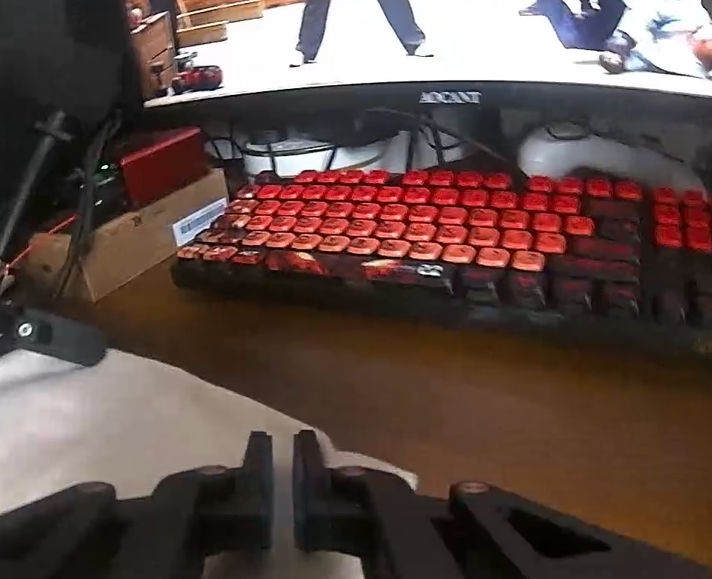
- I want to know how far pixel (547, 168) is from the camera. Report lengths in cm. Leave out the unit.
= 37.9
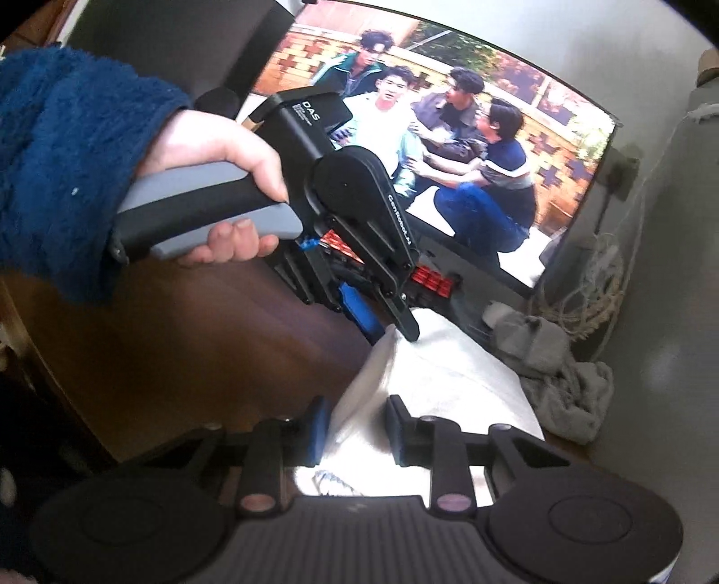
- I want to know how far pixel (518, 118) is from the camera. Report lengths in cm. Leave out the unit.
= 39.0
